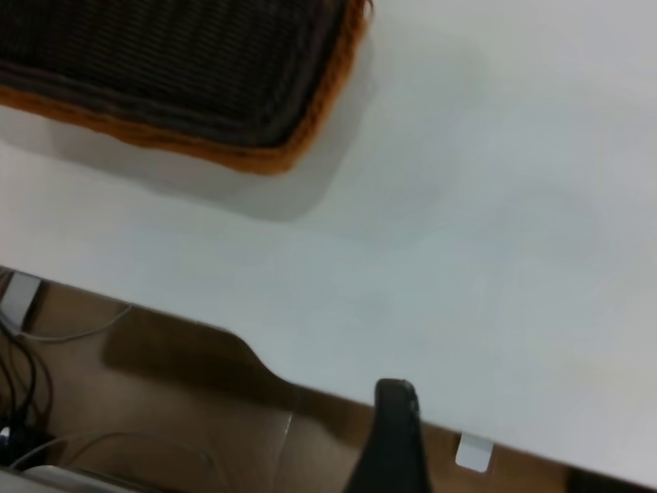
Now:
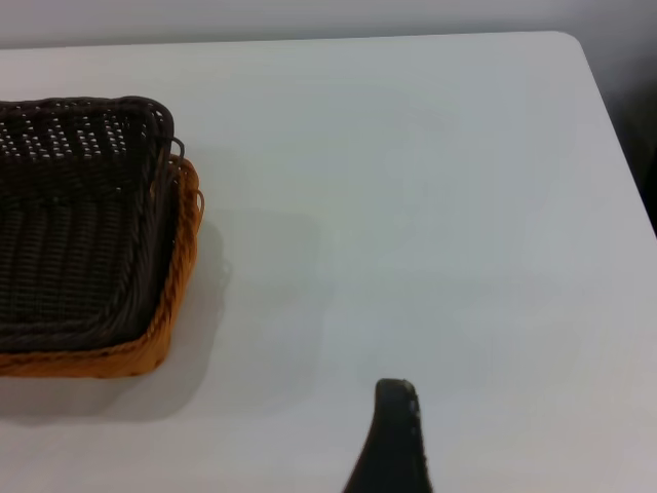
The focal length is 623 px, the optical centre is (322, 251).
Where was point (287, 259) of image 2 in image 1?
[437, 93]
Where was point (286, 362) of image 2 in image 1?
[408, 201]
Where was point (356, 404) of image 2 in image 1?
[466, 261]
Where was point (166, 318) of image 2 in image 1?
[307, 132]
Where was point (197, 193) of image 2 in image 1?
[367, 1]
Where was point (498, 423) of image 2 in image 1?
[603, 320]
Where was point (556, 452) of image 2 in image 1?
[652, 363]
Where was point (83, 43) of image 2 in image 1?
out of view
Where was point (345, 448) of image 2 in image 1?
[443, 298]
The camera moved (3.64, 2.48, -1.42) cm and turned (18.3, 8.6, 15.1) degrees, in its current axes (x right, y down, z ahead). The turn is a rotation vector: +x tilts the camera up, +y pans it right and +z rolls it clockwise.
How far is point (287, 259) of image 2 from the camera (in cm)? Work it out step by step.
Same point in image 1: (437, 93)
Lens distortion: small
With the camera's turn undone = (437, 93) rotated by (-18.3, -8.6, -15.1) degrees = (323, 283)
Parallax in x = 323 − 287 = 36 px
Pixels from centre = 323 − 322 = 1 px
Depth = (focal length × move right − pixels from centre × move ahead) / parallax = (623 × 3.64 − 1 × (-1.42)) / 36 = (2267.72 − (-1.42)) / 36 = 2269.14 / 36 = 63.0 cm
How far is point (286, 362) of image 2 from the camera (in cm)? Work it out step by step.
Same point in image 1: (408, 201)
Lens distortion: small
With the camera's turn undone = (408, 201) rotated by (-18.3, -8.6, -15.1) degrees = (325, 392)
Parallax in x = 325 − 286 = 39 px
Pixels from centre = 325 − 322 = 3 px
Depth = (focal length × move right − pixels from centre × move ahead) / parallax = (623 × 3.64 − 3 × (-1.42)) / 39 = (2267.72 − (-4.26)) / 39 = 2271.98 / 39 = 58.3 cm
